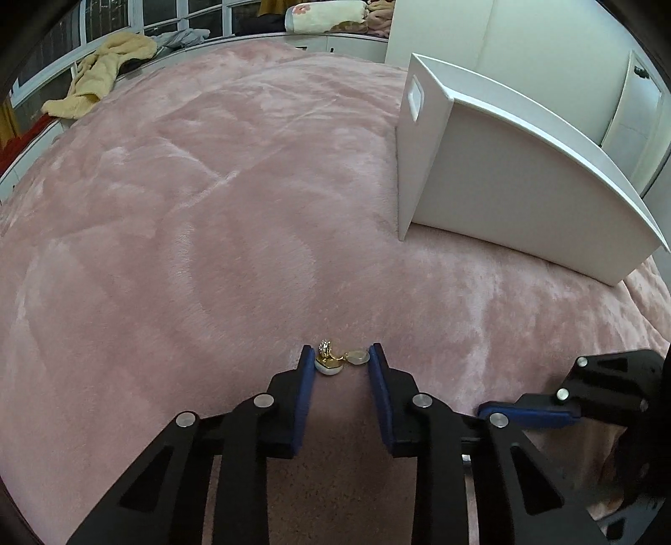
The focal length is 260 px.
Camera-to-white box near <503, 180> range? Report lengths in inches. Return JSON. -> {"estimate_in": 4.6}
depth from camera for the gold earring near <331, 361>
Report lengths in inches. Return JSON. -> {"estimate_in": 4.5}
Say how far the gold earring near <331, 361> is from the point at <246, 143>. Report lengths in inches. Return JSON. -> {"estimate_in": 7.5}
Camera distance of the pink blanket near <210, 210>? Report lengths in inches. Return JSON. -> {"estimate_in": 5.7}
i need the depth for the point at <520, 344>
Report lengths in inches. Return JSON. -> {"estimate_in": 5.1}
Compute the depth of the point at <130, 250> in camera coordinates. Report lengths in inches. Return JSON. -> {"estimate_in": 4.7}
